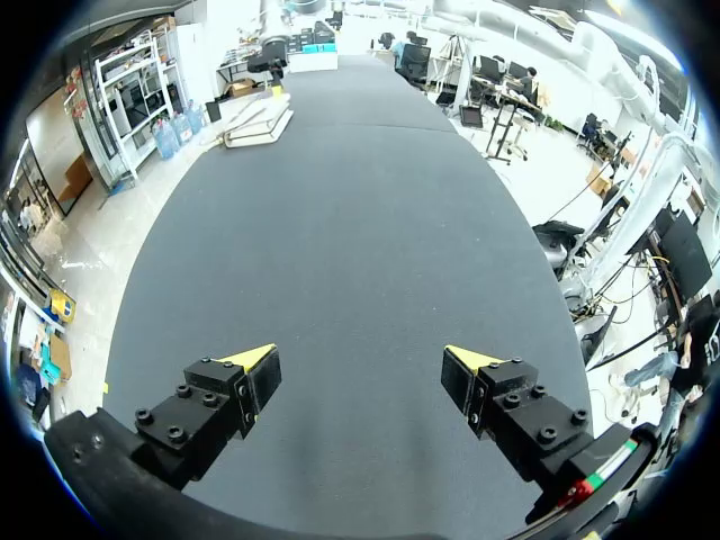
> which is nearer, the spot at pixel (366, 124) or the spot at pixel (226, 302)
The spot at pixel (226, 302), I think.
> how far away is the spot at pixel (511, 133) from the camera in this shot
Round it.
I'd estimate 216 centimeters.
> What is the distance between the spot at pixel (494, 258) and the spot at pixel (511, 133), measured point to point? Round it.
That's roughly 300 centimeters.
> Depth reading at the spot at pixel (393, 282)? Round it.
Its depth is about 27 centimeters.
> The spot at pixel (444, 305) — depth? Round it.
Somewhere near 26 centimeters.
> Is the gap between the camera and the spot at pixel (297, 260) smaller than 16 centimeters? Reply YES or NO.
NO
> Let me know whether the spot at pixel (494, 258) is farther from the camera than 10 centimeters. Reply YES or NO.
YES
